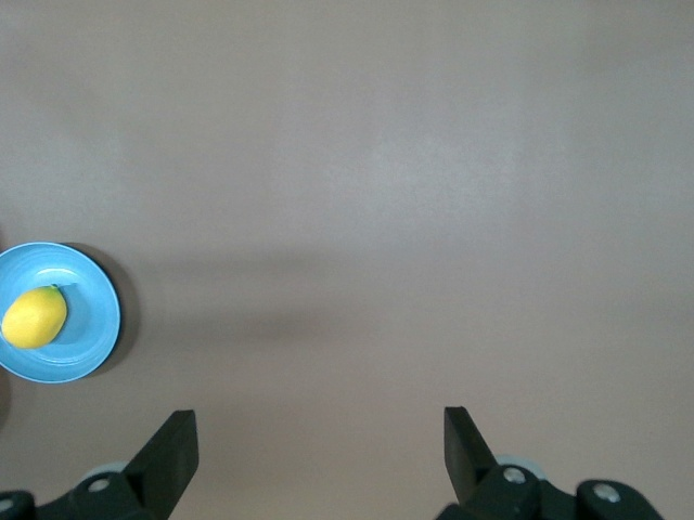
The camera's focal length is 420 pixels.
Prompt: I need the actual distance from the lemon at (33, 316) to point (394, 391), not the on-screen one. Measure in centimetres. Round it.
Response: 49

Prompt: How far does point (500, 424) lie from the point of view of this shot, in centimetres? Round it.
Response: 61

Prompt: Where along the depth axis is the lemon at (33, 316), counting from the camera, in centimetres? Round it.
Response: 53

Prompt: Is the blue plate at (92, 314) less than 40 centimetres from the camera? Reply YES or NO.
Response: NO.

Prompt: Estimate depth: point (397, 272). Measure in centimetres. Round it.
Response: 59

